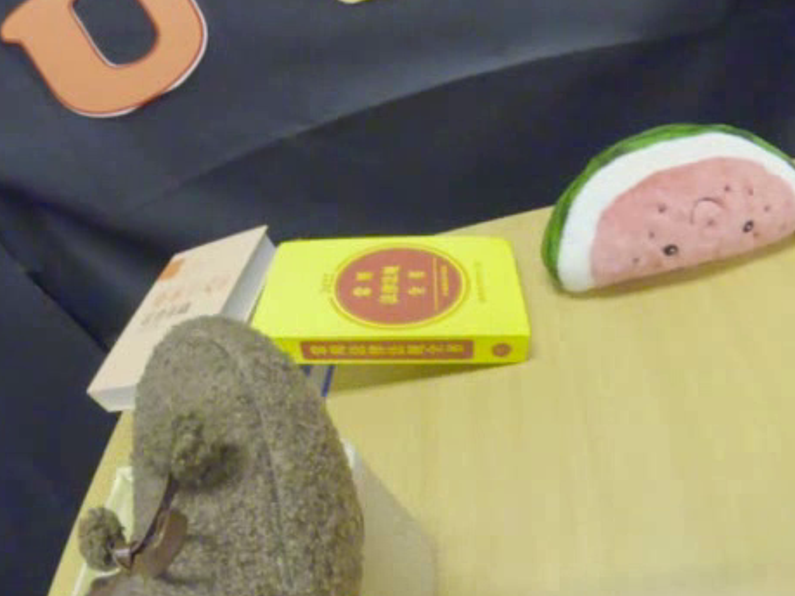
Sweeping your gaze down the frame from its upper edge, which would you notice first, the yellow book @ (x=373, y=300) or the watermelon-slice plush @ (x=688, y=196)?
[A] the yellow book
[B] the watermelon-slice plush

[B] the watermelon-slice plush

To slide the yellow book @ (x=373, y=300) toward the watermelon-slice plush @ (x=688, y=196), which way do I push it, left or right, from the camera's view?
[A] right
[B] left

[A] right

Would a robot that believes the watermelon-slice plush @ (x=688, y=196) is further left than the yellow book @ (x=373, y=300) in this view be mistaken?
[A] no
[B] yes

[B] yes

